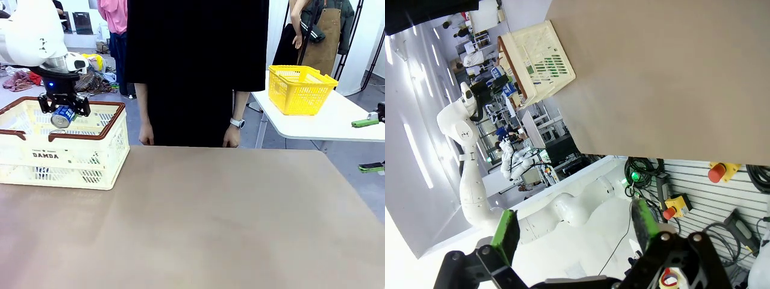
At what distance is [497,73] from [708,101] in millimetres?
740

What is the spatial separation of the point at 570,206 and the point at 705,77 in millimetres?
689

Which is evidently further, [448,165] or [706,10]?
[448,165]

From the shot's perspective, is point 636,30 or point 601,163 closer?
point 636,30

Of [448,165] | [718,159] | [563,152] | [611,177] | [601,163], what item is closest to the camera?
[718,159]

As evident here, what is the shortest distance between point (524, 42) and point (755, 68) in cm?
66.5

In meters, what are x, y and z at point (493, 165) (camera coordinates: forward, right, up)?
(5.956, -2.488, -0.445)

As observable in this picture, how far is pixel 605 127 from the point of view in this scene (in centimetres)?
73.8

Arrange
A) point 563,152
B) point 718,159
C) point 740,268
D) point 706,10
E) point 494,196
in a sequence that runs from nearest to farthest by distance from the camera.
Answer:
point 706,10, point 718,159, point 740,268, point 563,152, point 494,196

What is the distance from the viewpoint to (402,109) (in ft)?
9.199

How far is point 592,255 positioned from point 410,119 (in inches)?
145.99

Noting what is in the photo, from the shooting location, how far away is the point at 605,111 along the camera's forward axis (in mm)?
690

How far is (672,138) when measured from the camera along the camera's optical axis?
46.9cm

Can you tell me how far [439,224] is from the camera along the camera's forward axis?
252.6cm

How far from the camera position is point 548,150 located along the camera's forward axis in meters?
3.031

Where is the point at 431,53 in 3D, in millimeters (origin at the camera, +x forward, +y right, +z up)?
(4822, -4255, 2749)

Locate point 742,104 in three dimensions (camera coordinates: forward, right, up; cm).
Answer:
(27.5, 25.9, 7.3)

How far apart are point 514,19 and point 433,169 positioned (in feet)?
11.408

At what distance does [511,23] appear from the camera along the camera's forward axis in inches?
169.27

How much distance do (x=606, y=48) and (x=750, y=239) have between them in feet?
2.209

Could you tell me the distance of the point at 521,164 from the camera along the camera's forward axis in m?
3.499

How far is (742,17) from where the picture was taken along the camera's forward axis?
0.667 feet

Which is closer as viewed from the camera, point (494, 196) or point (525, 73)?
point (525, 73)
